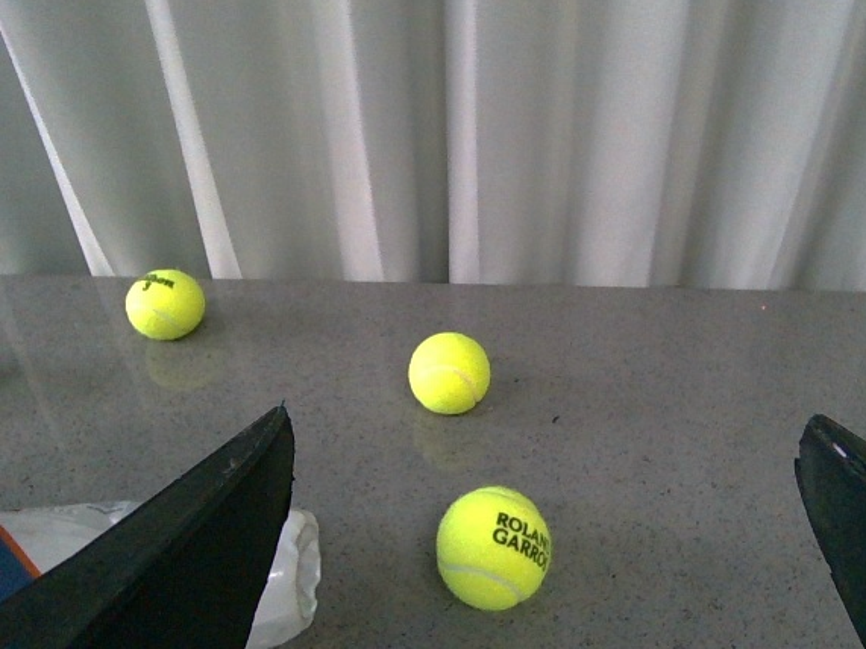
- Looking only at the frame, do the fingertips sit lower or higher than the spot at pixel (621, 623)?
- Higher.
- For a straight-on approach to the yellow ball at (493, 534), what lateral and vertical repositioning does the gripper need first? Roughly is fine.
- Left: 0 centimetres, then down: 21 centimetres.
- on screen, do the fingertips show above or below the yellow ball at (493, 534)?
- Above.
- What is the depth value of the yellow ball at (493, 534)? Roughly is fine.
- About 33 centimetres.
